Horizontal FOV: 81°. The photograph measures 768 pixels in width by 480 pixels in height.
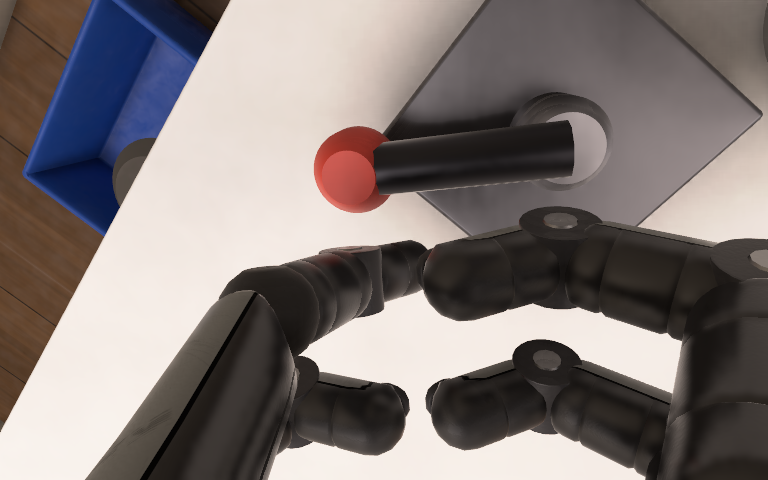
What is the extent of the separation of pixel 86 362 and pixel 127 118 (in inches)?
35.65

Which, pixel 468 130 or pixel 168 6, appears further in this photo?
pixel 168 6

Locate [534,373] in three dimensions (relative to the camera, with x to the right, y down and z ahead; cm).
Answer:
(3.5, 3.1, 10.5)

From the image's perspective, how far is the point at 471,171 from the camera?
4.92 inches

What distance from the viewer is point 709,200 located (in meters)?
0.182

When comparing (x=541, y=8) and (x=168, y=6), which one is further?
(x=168, y=6)

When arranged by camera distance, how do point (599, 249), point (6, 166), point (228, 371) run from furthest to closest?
point (6, 166) → point (599, 249) → point (228, 371)

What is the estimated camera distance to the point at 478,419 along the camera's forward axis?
9.9 cm

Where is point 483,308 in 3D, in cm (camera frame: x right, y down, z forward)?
(1.9, 1.3, 8.4)

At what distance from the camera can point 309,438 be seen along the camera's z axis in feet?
0.352

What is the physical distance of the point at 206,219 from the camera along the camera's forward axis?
0.224 metres

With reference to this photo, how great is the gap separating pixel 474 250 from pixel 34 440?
1.186ft

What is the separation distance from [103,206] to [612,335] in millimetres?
1025

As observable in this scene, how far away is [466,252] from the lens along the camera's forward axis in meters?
0.085

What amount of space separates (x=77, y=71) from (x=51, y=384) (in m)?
0.742

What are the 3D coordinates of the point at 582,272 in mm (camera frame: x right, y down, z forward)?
(37, 6, 83)

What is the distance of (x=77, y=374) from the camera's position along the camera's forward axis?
0.907ft

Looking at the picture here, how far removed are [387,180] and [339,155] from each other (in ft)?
0.051

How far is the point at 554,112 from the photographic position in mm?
125

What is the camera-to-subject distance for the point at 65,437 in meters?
0.299

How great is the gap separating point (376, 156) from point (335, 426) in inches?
2.85

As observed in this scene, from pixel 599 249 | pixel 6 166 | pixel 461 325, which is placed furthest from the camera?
pixel 6 166

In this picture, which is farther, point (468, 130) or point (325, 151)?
point (468, 130)
